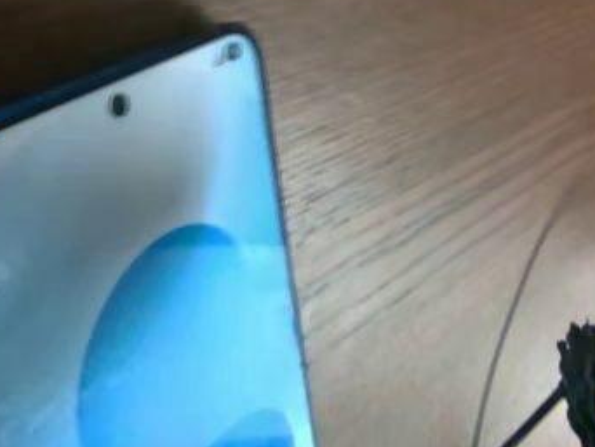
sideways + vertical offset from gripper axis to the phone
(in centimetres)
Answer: Adjust 3.7 centimetres to the left and 2.0 centimetres up.
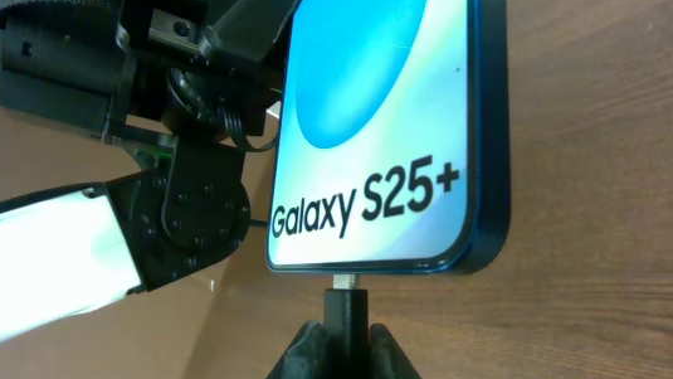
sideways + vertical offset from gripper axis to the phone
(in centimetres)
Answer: Adjust 0.8 centimetres to the right and 4.1 centimetres up.
